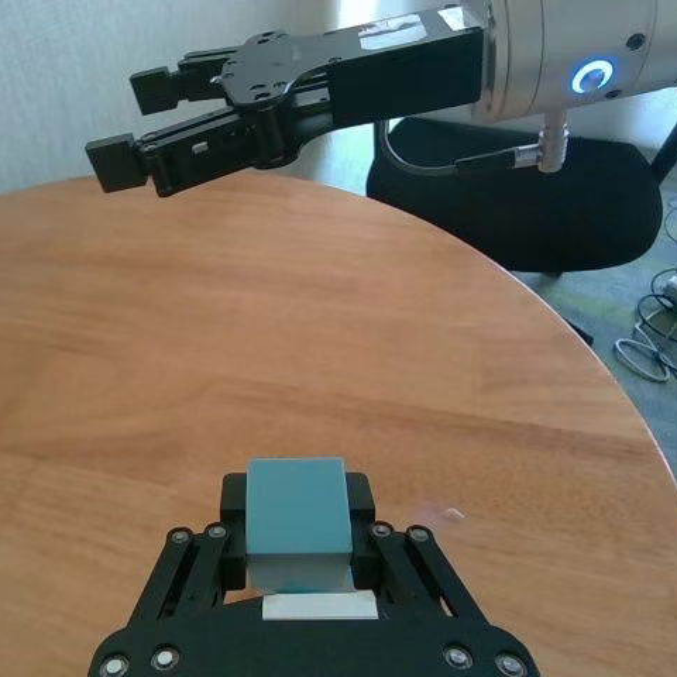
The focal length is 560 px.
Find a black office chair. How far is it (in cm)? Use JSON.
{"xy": [522, 210], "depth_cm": 95.2}
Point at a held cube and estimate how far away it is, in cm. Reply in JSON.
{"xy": [299, 515], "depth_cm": 15.3}
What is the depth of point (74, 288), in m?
0.386
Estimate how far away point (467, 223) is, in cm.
97.0
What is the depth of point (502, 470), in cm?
27.2
